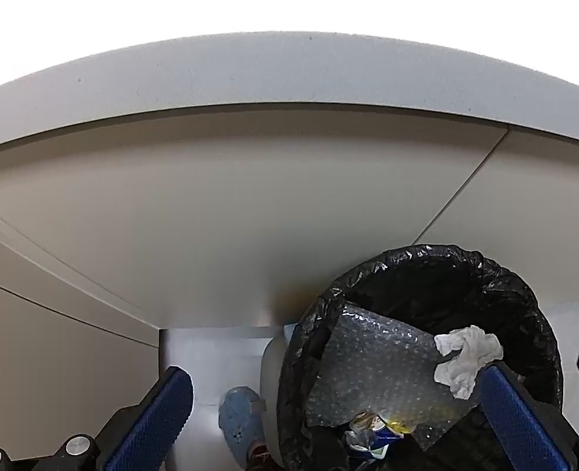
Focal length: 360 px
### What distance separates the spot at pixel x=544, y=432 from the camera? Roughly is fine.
around 6 centimetres

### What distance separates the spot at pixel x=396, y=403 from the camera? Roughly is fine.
around 39 centimetres

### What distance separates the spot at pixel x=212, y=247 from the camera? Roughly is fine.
around 34 centimetres

